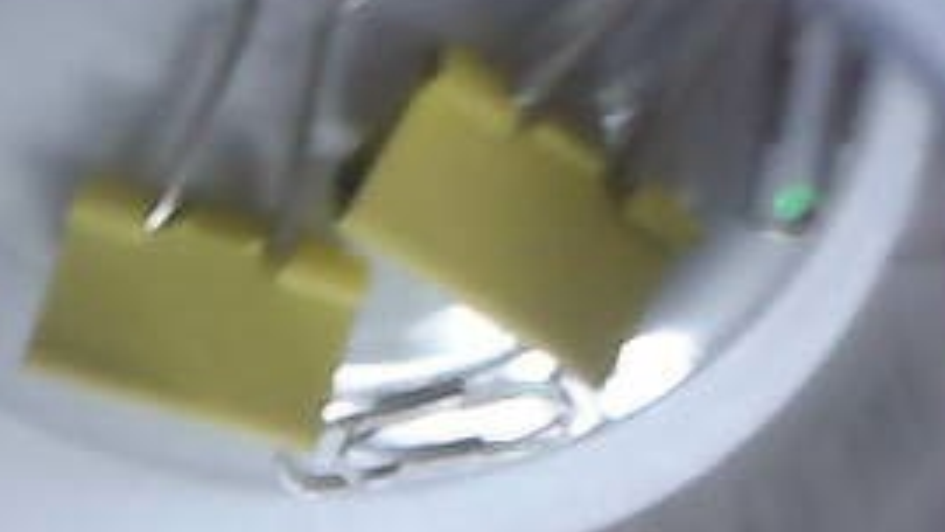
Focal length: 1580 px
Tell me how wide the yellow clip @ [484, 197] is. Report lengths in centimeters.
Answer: 1.5 cm
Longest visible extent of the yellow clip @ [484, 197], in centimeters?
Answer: 2.4 cm
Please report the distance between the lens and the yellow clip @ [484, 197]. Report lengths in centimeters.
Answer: 12.1 cm
